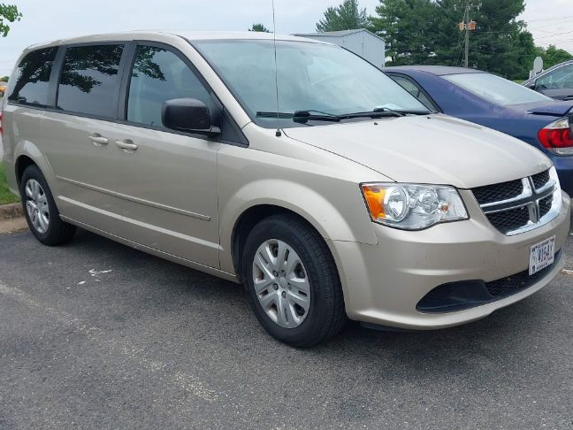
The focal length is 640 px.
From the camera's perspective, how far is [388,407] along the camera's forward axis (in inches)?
118

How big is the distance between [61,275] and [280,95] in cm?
236

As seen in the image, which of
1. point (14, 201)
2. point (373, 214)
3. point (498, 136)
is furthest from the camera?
point (14, 201)

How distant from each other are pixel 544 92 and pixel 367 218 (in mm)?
8509

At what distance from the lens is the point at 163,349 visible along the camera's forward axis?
3665 millimetres

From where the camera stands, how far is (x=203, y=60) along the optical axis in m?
4.05

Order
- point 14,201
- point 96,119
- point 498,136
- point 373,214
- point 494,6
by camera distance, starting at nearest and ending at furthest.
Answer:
point 373,214 < point 498,136 < point 96,119 < point 14,201 < point 494,6

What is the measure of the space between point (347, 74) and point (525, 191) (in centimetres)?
163

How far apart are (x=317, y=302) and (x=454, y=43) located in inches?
2832

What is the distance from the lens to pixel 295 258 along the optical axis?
136 inches

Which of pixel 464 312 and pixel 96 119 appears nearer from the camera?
pixel 464 312

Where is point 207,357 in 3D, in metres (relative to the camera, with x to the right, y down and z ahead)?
(-0.44, 0.80, 3.56)

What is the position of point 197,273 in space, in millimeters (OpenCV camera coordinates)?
(-693, 459, 5000)

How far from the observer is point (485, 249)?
3193 mm

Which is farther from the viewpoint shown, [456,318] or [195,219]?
[195,219]

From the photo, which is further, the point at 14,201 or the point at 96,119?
the point at 14,201

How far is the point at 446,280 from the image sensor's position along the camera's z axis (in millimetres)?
3125

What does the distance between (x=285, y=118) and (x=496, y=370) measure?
184 centimetres

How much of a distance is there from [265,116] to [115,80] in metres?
1.50

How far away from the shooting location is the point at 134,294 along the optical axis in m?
4.59

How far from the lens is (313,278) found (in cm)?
335

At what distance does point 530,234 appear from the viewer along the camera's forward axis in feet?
11.3

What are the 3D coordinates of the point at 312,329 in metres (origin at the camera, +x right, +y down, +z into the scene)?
(0.14, 0.62, 3.44)
